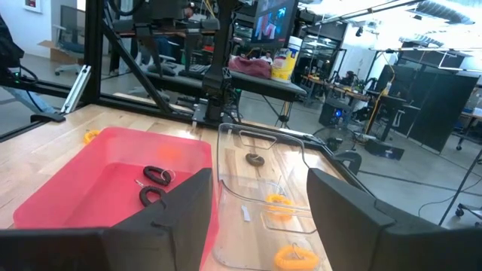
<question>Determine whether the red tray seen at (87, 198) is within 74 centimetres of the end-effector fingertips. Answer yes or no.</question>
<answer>yes</answer>
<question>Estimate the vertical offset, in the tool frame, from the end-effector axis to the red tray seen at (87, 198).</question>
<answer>down 14.9 centimetres</answer>
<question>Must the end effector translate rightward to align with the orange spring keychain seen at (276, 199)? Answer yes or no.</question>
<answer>yes</answer>
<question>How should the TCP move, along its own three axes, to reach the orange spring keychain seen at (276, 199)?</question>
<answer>right 5.6 centimetres, down 21.4 centimetres, forward 29.0 centimetres</answer>
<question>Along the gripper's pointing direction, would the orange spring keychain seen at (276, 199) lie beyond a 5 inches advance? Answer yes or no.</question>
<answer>yes</answer>
